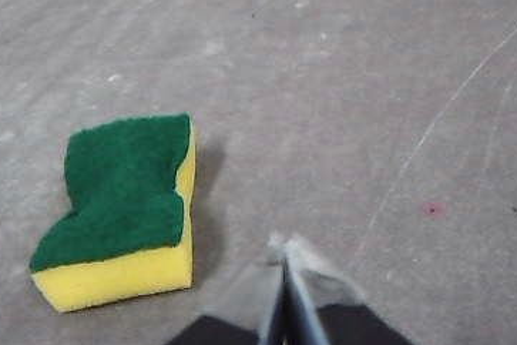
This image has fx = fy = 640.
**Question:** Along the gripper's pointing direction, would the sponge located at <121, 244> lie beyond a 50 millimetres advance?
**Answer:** Yes

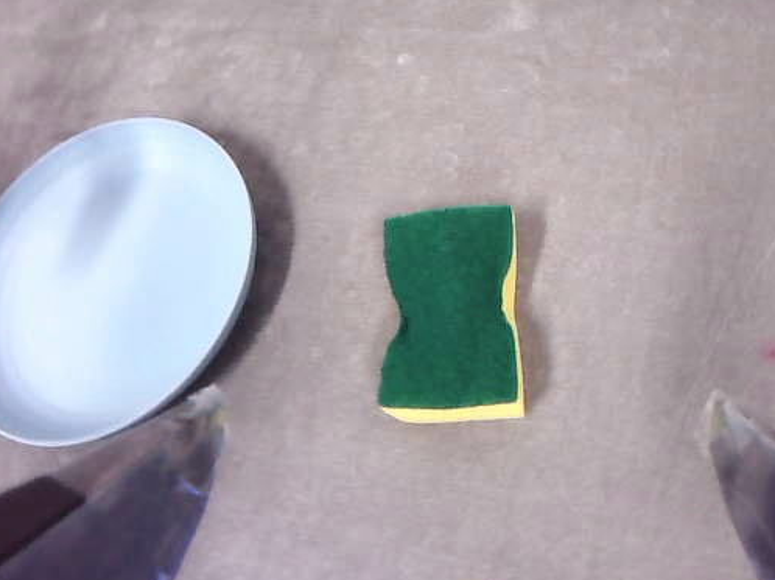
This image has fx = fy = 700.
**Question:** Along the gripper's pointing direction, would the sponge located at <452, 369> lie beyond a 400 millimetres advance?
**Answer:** No

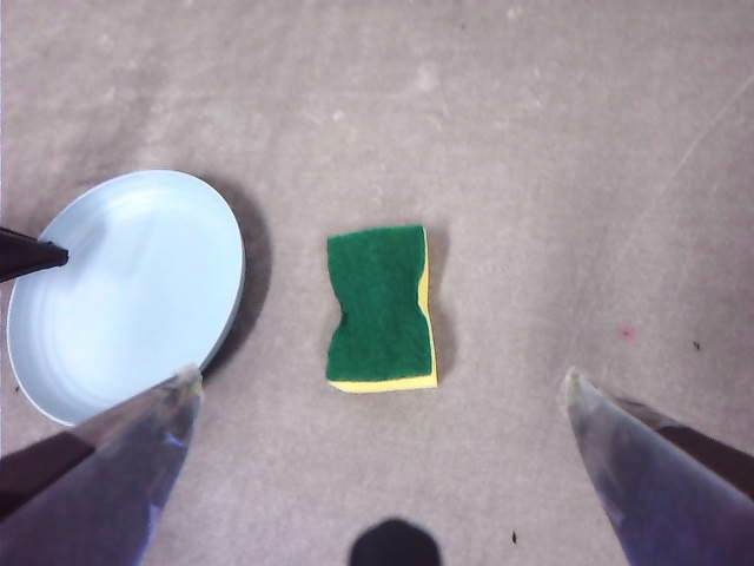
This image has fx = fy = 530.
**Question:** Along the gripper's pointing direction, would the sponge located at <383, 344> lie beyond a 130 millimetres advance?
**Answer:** Yes

